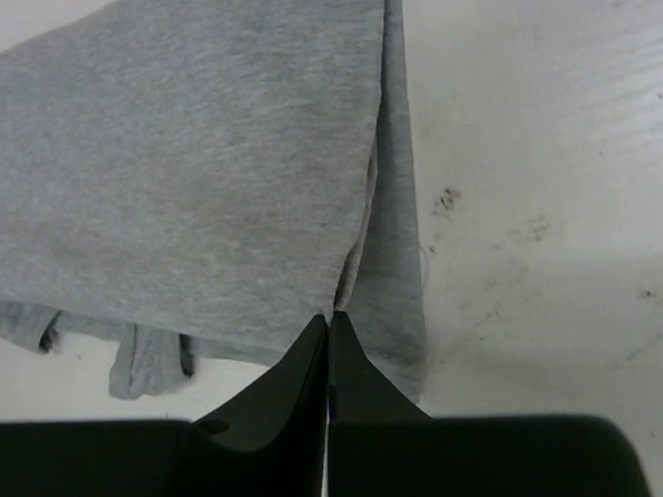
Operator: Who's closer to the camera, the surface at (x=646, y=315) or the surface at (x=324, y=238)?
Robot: The surface at (x=646, y=315).
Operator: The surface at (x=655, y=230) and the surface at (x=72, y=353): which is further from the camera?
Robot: The surface at (x=72, y=353).
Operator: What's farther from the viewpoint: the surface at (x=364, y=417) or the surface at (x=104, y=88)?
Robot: The surface at (x=104, y=88).
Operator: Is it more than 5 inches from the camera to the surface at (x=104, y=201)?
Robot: Yes.
